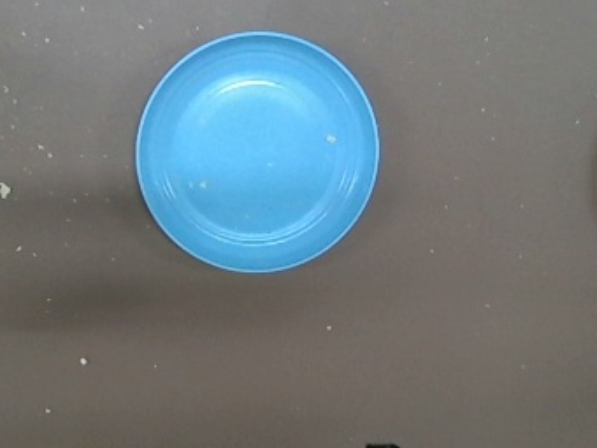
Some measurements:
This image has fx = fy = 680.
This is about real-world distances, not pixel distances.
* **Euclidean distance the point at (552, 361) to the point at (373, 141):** 29 cm
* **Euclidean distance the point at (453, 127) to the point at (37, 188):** 36 cm
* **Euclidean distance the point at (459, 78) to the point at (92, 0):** 31 cm
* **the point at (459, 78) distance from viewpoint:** 59 cm
